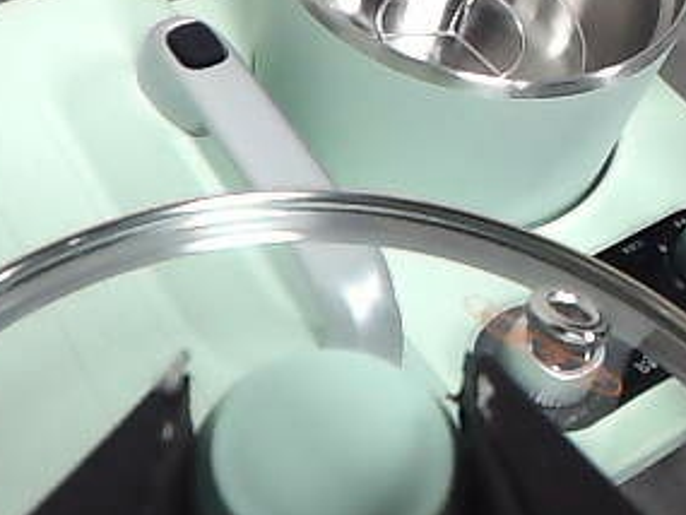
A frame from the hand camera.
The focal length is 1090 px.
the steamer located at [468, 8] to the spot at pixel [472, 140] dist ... 11.7cm
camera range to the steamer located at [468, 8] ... 45.7cm
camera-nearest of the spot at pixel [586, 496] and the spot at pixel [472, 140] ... the spot at pixel [586, 496]
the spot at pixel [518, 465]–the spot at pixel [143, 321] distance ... 25.7cm
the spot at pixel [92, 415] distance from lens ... 32.5cm
